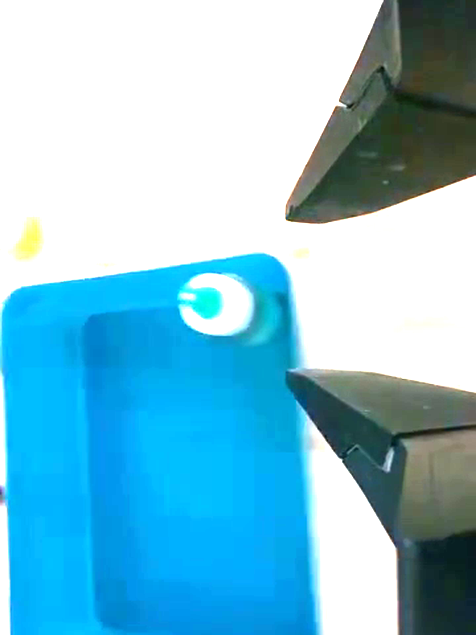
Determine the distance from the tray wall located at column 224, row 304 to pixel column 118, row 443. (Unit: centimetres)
17.4

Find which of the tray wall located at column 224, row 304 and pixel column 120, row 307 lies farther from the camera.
pixel column 120, row 307

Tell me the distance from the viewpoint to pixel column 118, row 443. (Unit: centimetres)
30.9

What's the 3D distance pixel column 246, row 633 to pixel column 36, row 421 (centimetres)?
19.4

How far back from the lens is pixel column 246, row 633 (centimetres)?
27.1

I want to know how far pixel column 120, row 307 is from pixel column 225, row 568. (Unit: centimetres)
19.2

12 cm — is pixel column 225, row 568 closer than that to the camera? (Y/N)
N

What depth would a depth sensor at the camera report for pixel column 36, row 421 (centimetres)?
28.1

